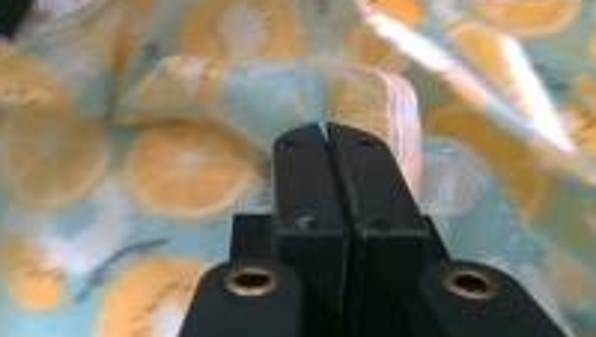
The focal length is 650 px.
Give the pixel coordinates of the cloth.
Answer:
(224, 70)

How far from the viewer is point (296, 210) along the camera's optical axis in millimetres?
84

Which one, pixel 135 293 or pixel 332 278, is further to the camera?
pixel 135 293

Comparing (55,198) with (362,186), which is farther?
(55,198)

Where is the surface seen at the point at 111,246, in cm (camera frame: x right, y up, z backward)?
(-6.3, -2.6, -21.7)

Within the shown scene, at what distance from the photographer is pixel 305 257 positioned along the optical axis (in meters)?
0.080

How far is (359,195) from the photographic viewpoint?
0.088 meters

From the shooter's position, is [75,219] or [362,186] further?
[75,219]

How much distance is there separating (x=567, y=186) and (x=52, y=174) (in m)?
0.173

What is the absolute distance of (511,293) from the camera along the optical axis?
0.234 ft

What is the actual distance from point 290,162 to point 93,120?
0.525 ft

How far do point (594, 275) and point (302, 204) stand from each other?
0.519 feet

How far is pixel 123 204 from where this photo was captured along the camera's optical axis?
0.744 ft

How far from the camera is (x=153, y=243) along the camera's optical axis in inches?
8.61

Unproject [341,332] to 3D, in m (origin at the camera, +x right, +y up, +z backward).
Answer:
(0.005, -0.020, -0.083)

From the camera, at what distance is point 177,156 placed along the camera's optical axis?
0.786 ft

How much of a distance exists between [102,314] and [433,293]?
6.11 inches

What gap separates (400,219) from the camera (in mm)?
82
